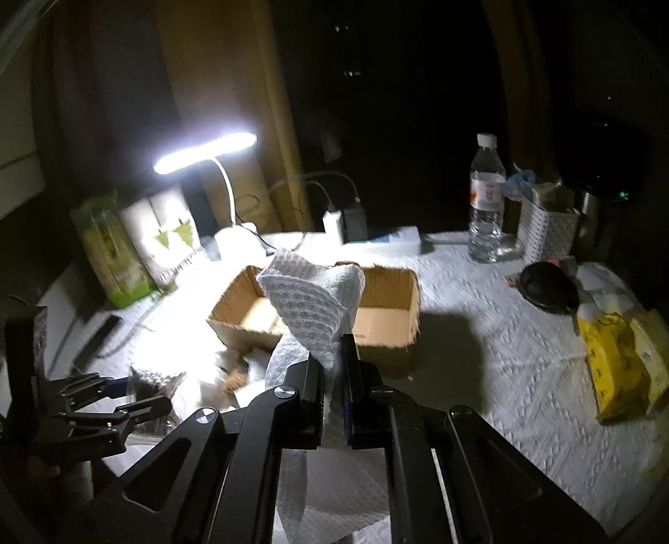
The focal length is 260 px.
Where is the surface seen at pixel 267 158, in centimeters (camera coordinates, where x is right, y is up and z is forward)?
(-17.0, 29.9, 61.2)

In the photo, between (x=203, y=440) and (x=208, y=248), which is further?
(x=208, y=248)

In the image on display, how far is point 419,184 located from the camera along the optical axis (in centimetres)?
69.4

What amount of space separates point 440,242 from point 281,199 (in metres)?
0.441

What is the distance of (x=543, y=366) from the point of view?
0.218 m

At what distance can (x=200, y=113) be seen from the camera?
0.486m

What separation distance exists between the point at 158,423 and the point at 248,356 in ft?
0.466

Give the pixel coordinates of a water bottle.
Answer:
[485,205]

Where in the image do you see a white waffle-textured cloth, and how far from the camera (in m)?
(314, 297), 0.110 m

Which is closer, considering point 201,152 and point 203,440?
point 203,440

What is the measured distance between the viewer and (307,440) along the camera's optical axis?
62 mm

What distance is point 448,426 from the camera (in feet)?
0.198

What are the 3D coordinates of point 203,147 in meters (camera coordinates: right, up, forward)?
(-0.180, 0.177, 0.298)

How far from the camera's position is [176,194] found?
434 millimetres

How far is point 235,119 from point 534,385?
752 mm

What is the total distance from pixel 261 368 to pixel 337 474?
8.03 inches

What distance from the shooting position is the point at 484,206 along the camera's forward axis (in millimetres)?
358

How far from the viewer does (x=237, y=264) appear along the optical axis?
525mm

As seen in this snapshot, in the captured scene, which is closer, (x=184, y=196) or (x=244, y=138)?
(x=244, y=138)
